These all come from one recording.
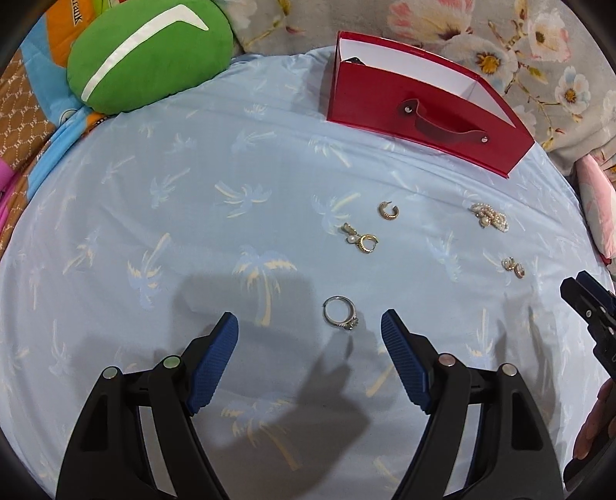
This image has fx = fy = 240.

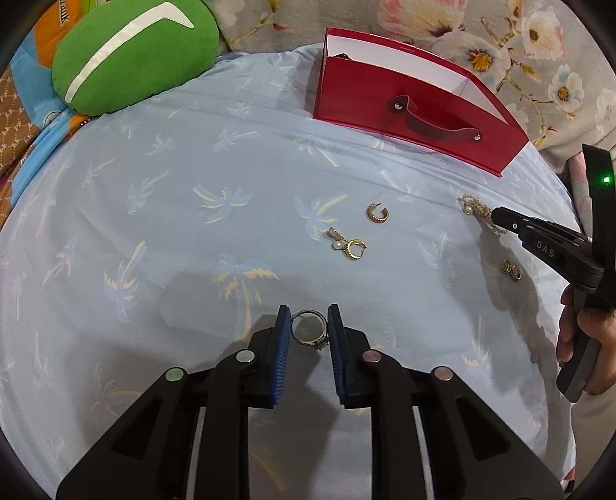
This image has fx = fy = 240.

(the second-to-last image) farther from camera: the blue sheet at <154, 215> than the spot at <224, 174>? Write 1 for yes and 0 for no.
0
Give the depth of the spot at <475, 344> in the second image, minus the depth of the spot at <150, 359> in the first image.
2.4 cm.
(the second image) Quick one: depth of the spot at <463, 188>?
23.9 cm.
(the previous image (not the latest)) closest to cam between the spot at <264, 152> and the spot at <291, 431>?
The spot at <291, 431>.
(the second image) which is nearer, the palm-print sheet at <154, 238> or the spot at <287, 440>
The spot at <287, 440>.
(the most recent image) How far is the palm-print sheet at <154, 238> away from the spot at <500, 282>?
30.3 cm.
